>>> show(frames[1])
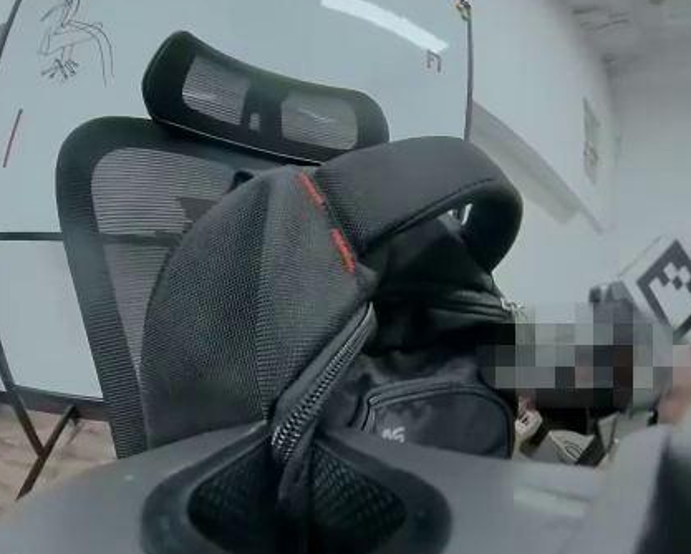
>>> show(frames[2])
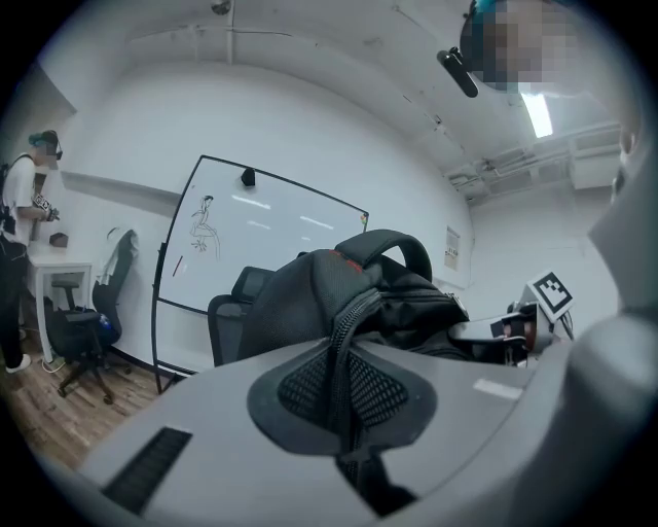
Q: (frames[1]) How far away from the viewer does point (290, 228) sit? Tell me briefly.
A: The camera sees point (290, 228) at a depth of 10.6 cm.
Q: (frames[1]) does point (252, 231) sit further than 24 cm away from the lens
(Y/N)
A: N
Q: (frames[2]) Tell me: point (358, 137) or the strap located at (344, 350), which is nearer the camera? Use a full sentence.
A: For point (358, 137) versus the strap located at (344, 350), closer to the camera is the strap located at (344, 350).
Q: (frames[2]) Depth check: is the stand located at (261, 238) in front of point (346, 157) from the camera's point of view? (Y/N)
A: Y
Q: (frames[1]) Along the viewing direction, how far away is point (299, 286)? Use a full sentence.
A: The estimated depth of point (299, 286) from the camera is 10.0 cm.
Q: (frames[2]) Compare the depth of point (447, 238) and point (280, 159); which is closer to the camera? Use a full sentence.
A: For point (447, 238) versus point (280, 159), closer to the camera is point (280, 159).
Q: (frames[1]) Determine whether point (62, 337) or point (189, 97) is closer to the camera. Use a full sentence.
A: In the comparison between point (62, 337) and point (189, 97), the closer to the camera is point (189, 97).
